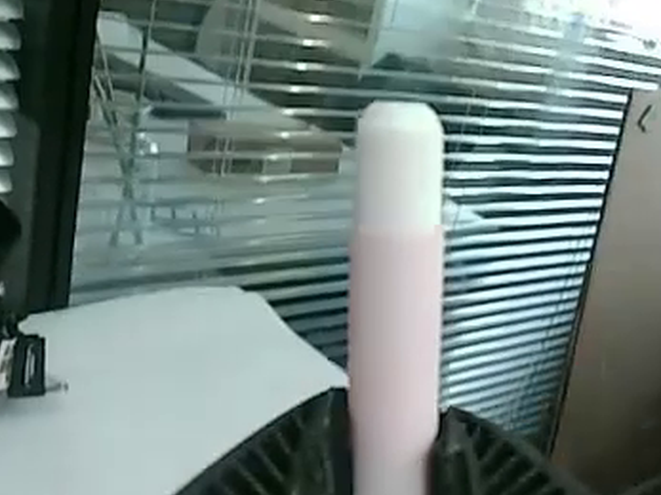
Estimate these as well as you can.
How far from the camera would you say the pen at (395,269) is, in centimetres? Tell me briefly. The camera is separated from the pen at (395,269) by 13 centimetres.
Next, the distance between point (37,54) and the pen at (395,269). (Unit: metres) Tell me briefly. The 3D distance between point (37,54) and the pen at (395,269) comes to 0.61 metres.
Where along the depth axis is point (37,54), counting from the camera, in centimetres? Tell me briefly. The z-distance from the camera to point (37,54) is 67 centimetres.
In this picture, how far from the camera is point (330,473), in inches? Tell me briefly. The depth of point (330,473) is 5 inches.
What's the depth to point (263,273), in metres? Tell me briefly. Measured from the camera, point (263,273) is 0.91 metres away.
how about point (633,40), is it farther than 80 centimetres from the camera yes
